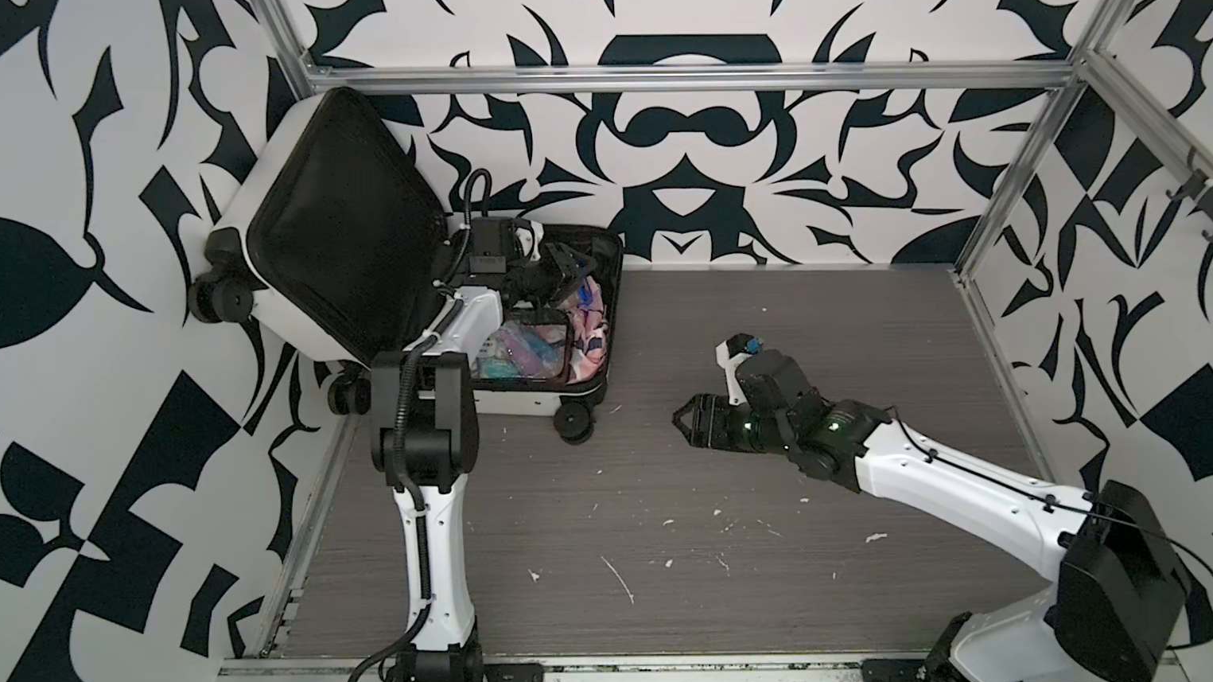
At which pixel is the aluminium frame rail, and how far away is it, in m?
(1042, 75), 0.971 m
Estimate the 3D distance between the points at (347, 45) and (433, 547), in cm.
77.3
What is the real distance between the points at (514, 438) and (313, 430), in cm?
33.5
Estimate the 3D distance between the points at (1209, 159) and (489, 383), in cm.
100.8
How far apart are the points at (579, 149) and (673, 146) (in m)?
0.168
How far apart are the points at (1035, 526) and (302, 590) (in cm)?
90.9
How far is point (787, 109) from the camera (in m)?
1.032
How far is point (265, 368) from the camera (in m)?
0.889
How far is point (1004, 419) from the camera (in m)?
1.035
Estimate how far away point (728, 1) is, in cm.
88.8
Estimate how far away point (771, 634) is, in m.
0.809
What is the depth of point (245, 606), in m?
0.831
